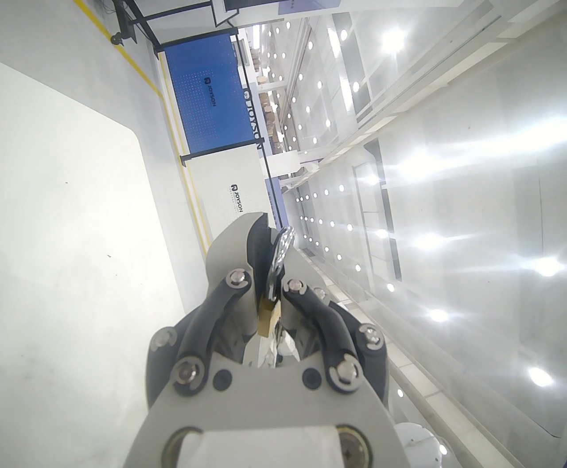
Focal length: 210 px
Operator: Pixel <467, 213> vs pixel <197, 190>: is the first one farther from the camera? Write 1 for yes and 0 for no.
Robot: 1
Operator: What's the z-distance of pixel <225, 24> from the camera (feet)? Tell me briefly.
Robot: Judging by eye, pixel <225, 24> is 8.4 ft from the camera.
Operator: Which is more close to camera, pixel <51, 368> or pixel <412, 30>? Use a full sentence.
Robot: Comparing pixel <51, 368> and pixel <412, 30>, the smaller distance from the camera belongs to pixel <51, 368>.
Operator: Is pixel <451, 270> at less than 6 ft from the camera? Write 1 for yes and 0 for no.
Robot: 0
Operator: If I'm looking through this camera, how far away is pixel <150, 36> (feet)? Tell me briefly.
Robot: Judging by eye, pixel <150, 36> is 7.9 ft from the camera.
